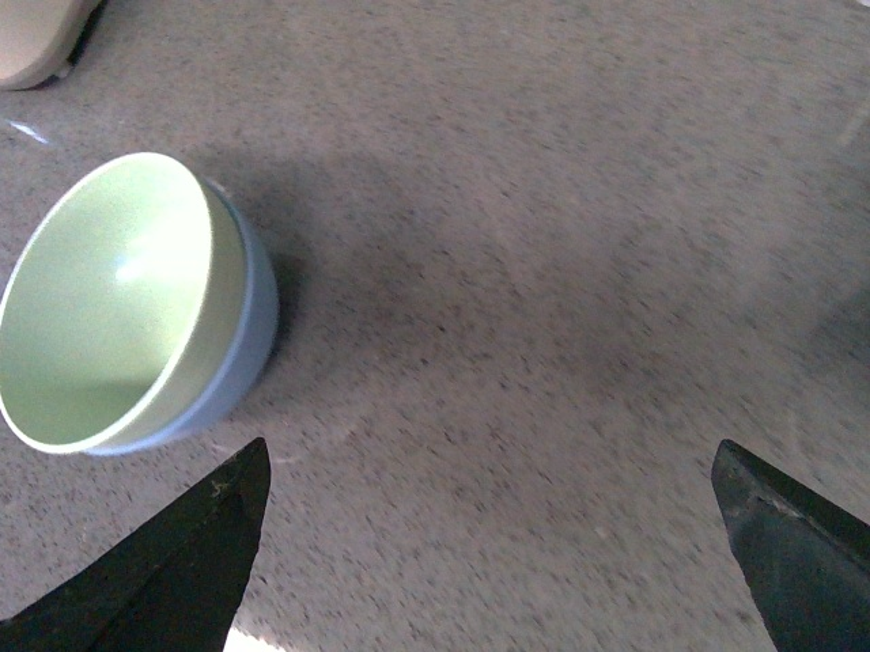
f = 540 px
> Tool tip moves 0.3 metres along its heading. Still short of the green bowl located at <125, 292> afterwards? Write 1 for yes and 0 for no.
0
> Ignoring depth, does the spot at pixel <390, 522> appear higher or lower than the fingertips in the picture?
lower
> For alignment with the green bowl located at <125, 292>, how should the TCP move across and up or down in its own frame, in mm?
176 millimetres to the left; 57 millimetres down
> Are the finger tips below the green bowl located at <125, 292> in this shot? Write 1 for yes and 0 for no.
1
